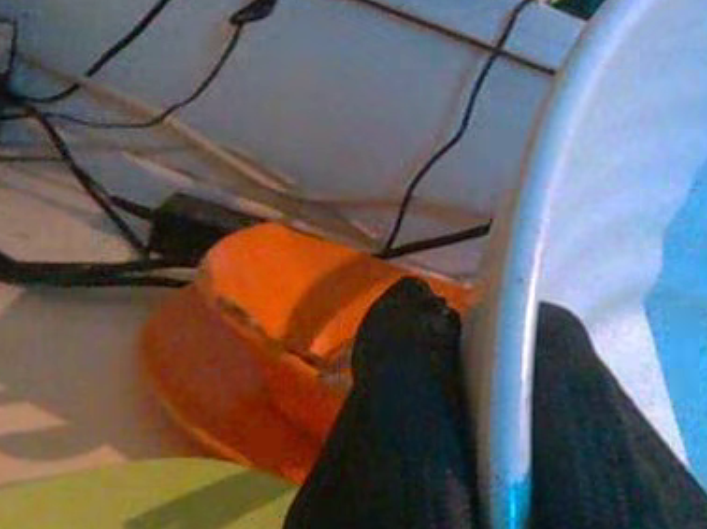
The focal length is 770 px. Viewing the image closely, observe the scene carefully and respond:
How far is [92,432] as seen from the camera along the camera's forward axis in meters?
0.314

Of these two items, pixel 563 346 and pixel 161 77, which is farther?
pixel 161 77

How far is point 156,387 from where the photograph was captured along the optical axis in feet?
1.082

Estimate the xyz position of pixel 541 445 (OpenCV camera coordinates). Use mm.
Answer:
(16, 16, 63)

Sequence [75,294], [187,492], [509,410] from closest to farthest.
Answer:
[509,410] → [187,492] → [75,294]

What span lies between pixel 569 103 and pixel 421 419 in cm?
3.4

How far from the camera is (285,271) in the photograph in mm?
418

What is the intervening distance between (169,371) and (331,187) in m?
0.239

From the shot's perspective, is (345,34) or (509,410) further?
(345,34)

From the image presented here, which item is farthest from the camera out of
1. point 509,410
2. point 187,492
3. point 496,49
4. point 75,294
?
point 496,49

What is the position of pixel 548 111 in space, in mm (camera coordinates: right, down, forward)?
(19, -15, 73)

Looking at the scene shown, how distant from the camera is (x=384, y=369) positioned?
0.071 meters

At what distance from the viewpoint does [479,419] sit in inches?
2.56

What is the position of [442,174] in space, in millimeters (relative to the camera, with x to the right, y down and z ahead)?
(61, -62, 525)

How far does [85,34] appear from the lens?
55.4 centimetres

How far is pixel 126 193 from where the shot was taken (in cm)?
54.9

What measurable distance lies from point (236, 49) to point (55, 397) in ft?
0.978

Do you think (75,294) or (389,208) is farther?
(389,208)

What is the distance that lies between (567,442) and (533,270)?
1.6 centimetres

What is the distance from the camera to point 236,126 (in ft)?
1.790

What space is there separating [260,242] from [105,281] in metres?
0.091

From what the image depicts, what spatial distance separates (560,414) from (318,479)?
0.86 inches

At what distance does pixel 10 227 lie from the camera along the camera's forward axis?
46.7 centimetres
